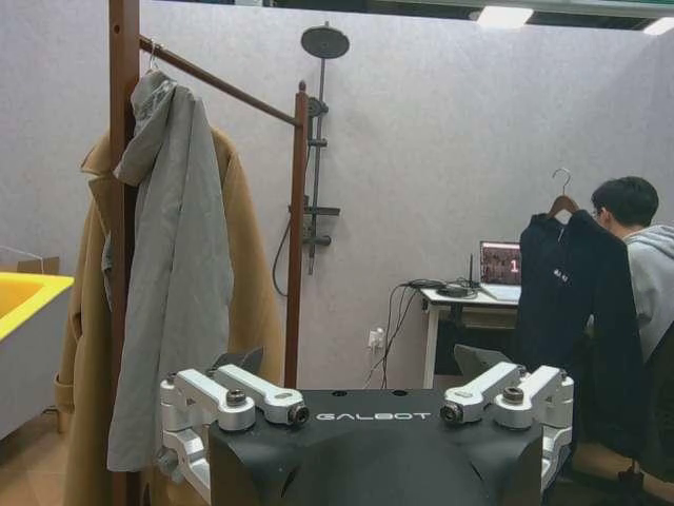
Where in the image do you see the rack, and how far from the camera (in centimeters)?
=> 298,232, 151 centimeters
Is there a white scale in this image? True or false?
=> False
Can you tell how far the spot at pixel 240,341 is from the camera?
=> Approx. 78 centimeters
